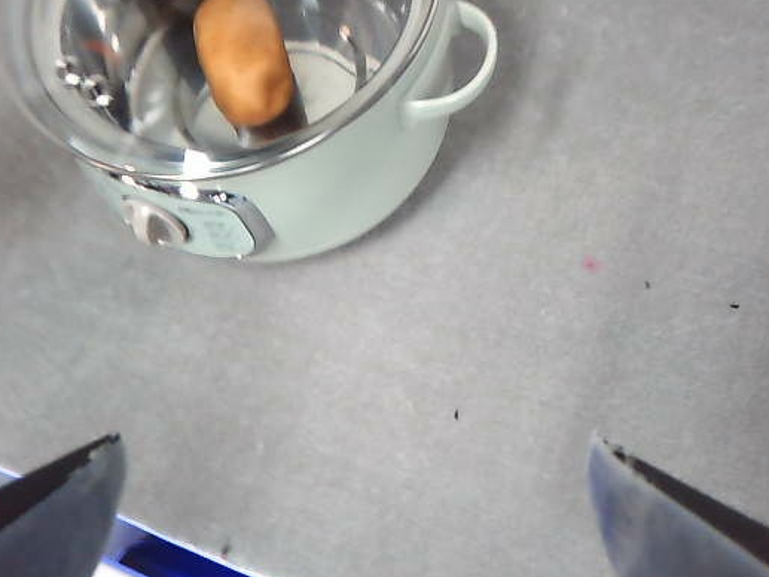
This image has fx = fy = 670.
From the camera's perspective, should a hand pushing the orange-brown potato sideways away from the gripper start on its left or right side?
right
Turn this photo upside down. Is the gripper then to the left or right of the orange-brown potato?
left
